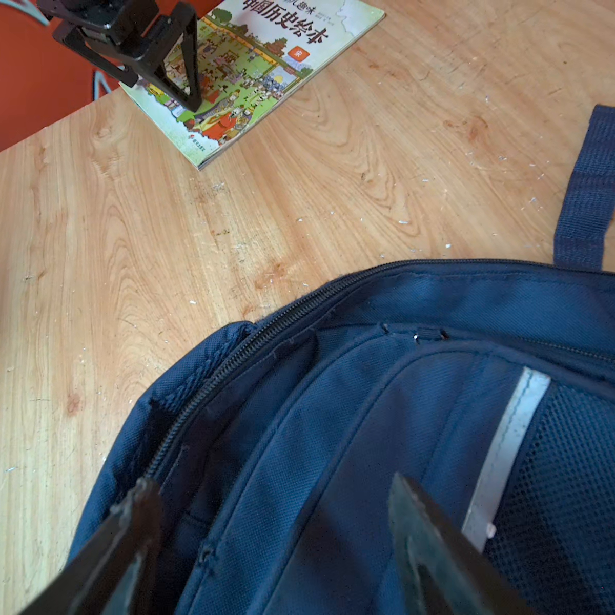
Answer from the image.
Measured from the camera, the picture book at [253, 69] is 356 millimeters away.
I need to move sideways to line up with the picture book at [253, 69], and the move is 19 millimeters left.
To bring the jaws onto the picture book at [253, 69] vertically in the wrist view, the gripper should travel 124 millimeters up.
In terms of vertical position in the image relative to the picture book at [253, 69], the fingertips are further down.
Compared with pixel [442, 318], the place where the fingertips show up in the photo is lower.
